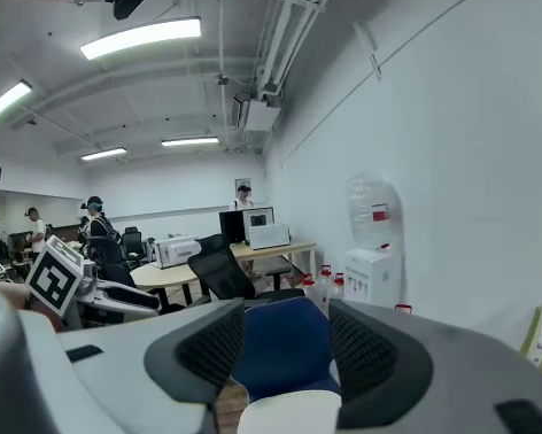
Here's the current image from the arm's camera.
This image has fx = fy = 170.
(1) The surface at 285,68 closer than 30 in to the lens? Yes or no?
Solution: no
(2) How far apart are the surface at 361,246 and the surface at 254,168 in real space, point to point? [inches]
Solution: Roughly 200.3 in.
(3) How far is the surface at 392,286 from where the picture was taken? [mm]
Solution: Around 975 mm.
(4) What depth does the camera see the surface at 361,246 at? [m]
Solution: The depth is 1.115 m.
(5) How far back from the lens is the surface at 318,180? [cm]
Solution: The surface at 318,180 sits about 214.8 cm away.
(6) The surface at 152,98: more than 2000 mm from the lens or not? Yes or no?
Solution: yes
